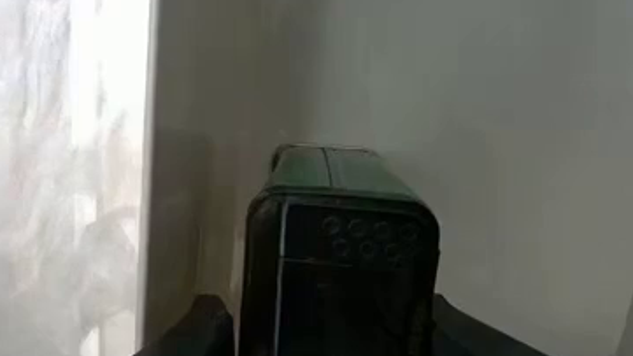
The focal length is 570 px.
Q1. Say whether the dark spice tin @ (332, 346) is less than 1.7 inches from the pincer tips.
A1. Yes.

